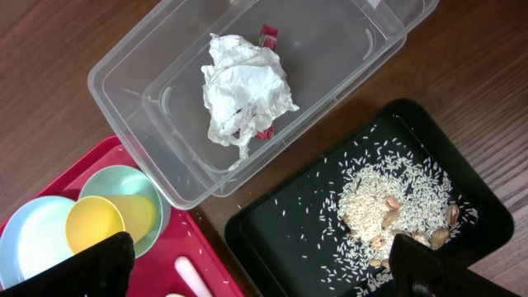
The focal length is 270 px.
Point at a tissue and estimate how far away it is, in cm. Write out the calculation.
Pixel: (246, 87)
Endpoints: (206, 107), (285, 77)
Span in pixels = sqrt((285 - 206)**2 + (107 - 77)**2) = 85 px
True span ~ 10.0 cm
Depth = focal length * true span / span in pixels = 270 * 10.0 / 85 = 31.8 cm
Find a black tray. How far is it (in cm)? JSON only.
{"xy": [266, 244], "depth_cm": 35.0}
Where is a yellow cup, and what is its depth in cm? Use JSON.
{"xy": [134, 209], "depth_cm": 31.8}
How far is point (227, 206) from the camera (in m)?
0.361
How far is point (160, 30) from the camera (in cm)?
29.4
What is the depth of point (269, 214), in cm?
35.1
